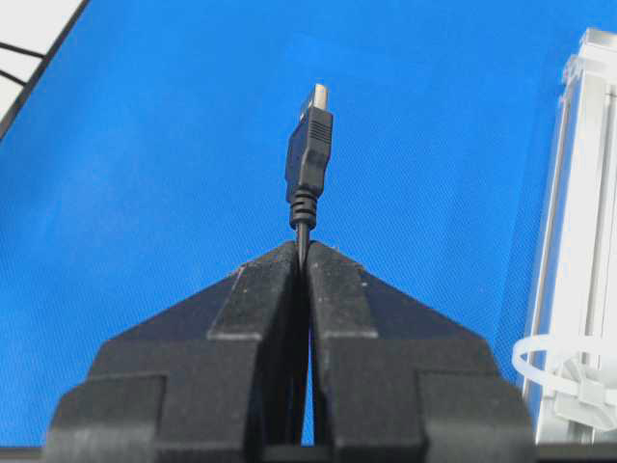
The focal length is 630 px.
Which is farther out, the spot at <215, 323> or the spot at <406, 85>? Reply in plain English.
Comparing the spot at <406, 85> and the spot at <215, 323>, the more distant object is the spot at <406, 85>.

